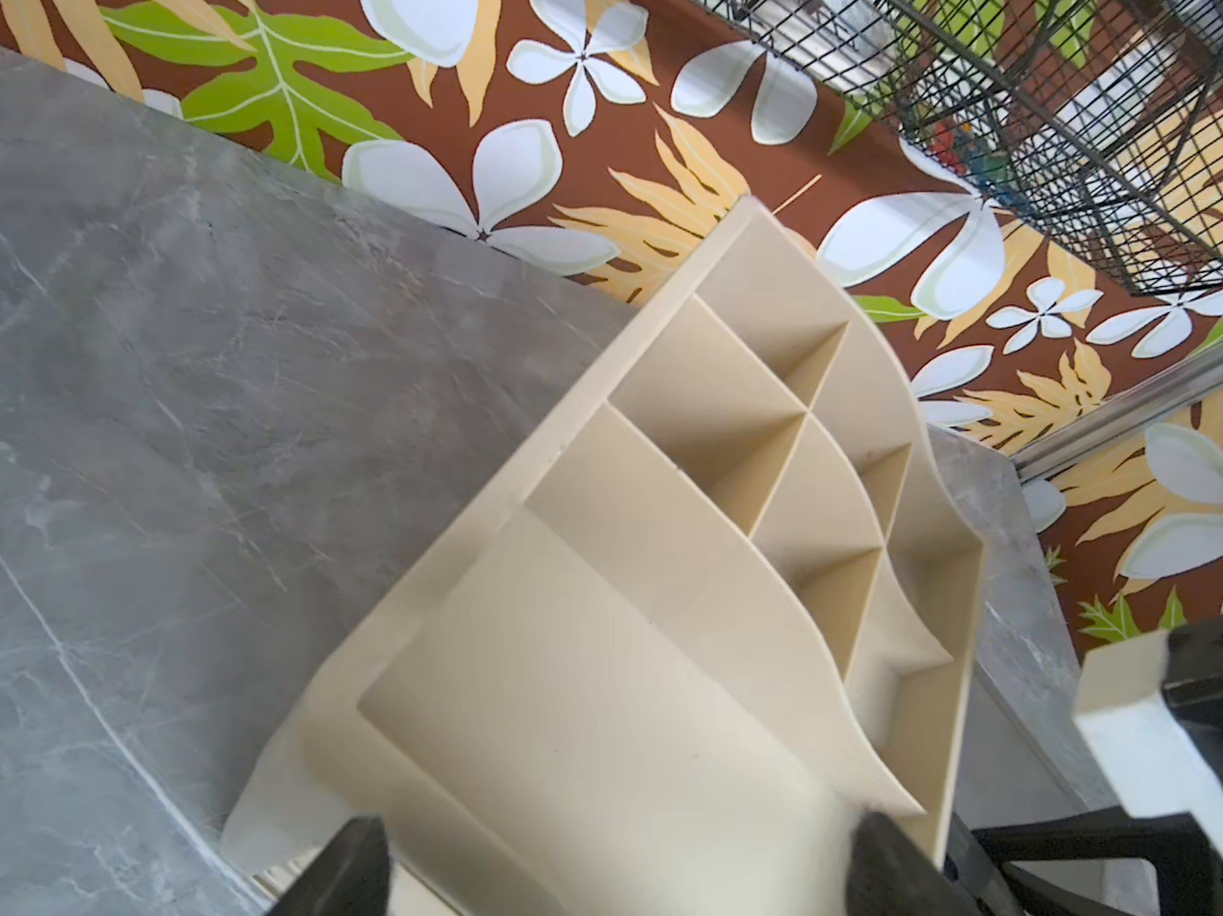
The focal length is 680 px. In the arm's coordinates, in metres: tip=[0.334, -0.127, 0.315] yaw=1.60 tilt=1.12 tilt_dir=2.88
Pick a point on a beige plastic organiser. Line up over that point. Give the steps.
Beige plastic organiser: pixel (657, 671)
Where the gripper would land: (555, 870)
Gap right in the picture ≈ 0.053 m
Gap up in the picture ≈ 0.051 m
Picture right, in the arm's axes = (cos(yaw), sin(yaw)) = (cos(1.60), sin(1.60)) = (-0.029, 1.000)
Picture up, in the arm's axes = (-sin(yaw), cos(yaw)) = (-1.000, -0.029)
Move = gap right × picture right + gap up × picture up = 0.053 × (-0.029, 1.000) + 0.051 × (-1.000, -0.029) = (-0.053, 0.052) m
Target = tip + move = (0.334, -0.127) + (-0.053, 0.052) = (0.281, -0.075) m
Distance to move = √((-0.053)² + 0.052²) = 0.074 m
Lined up already (within 0.02 m)? 0.074 ≥ 0.02, so no
